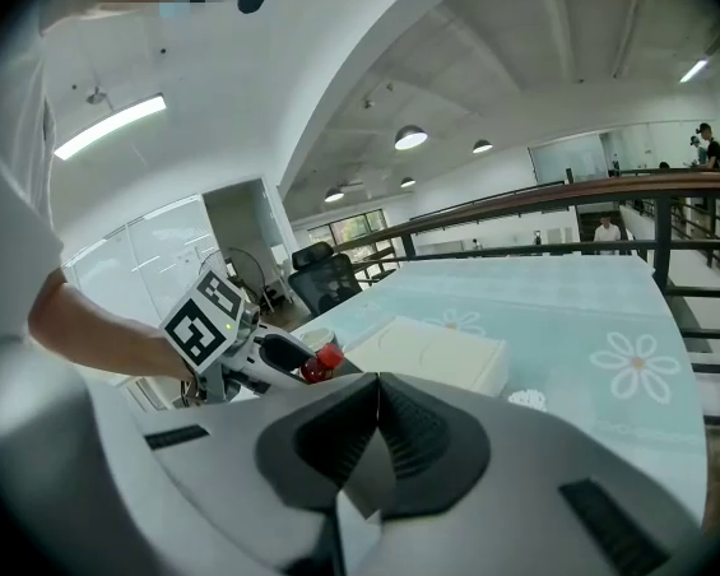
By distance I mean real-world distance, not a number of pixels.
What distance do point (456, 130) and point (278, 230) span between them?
591.5 cm

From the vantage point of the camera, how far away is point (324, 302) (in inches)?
57.10

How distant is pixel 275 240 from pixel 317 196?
340.1 centimetres

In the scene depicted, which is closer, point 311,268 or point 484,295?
point 484,295

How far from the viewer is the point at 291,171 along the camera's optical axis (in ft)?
7.432

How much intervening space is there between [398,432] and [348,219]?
6416 millimetres

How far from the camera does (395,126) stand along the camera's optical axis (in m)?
3.820

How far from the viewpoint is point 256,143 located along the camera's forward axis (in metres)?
2.282

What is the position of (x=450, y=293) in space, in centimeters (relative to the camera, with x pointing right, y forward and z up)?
(28.4, 56.7, -2.1)

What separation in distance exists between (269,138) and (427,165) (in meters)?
5.468

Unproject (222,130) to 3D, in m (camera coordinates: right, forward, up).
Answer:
(-2.047, 1.969, 2.205)

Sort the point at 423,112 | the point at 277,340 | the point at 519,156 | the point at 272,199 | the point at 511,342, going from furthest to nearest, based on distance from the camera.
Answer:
1. the point at 519,156
2. the point at 423,112
3. the point at 272,199
4. the point at 511,342
5. the point at 277,340

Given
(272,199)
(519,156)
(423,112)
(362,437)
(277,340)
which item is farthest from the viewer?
(519,156)

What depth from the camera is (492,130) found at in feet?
12.208

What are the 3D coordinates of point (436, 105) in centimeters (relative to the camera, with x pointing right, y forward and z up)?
(166.8, 309.8, 416.3)

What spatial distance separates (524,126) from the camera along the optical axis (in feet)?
10.031

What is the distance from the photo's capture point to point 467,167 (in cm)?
501.2

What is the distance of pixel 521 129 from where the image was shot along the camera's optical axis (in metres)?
3.153

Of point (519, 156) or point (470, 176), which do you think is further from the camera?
point (470, 176)

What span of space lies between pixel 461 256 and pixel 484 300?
53.2 centimetres

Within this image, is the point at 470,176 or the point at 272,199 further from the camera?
the point at 470,176

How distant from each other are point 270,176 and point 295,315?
8.214 feet

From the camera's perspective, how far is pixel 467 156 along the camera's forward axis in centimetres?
468.3
